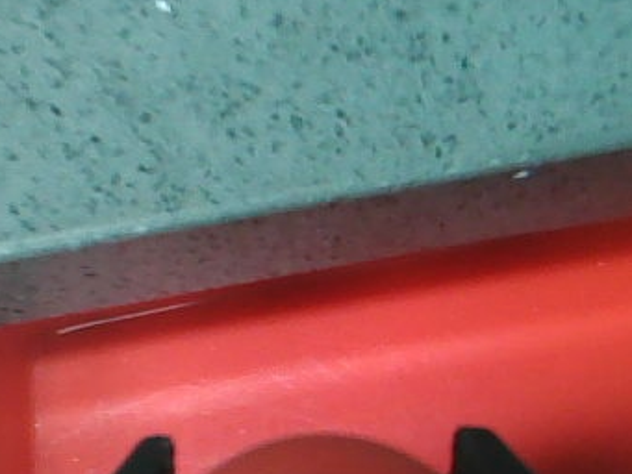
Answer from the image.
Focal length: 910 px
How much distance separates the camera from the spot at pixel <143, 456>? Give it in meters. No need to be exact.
Maybe 0.10 m.
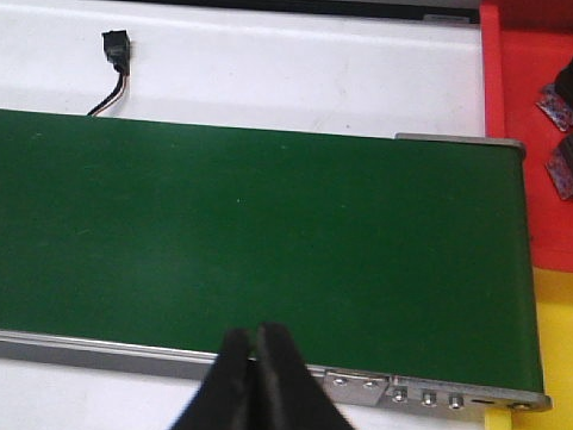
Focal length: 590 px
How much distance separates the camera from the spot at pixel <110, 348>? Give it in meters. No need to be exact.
Maybe 0.32 m.
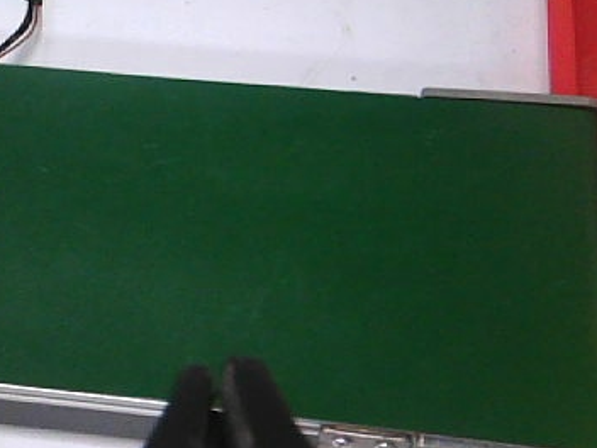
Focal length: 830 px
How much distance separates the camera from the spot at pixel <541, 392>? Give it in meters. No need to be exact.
Maybe 0.32 m.
